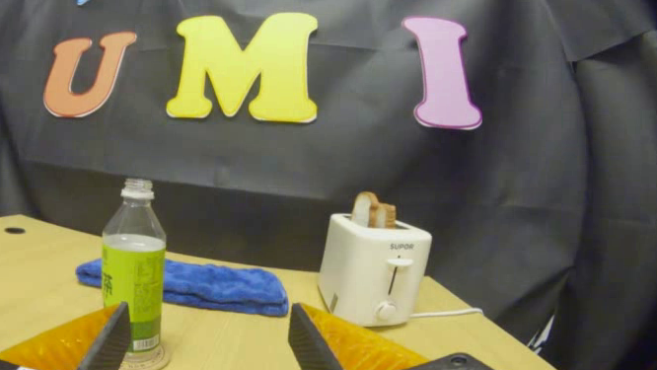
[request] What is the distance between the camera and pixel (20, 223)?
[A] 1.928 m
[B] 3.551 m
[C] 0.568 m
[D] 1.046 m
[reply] [C] 0.568 m
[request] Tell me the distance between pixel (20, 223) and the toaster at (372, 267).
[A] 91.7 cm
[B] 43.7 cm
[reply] [A] 91.7 cm
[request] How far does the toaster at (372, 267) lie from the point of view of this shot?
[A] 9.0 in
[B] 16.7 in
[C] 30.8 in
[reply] [B] 16.7 in
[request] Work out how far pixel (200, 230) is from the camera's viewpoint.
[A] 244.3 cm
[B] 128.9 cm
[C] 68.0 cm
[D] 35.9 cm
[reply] [C] 68.0 cm
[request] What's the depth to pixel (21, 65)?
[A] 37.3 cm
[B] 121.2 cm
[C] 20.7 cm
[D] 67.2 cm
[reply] [D] 67.2 cm
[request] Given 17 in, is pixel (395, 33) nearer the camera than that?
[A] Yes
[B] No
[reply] [B] No
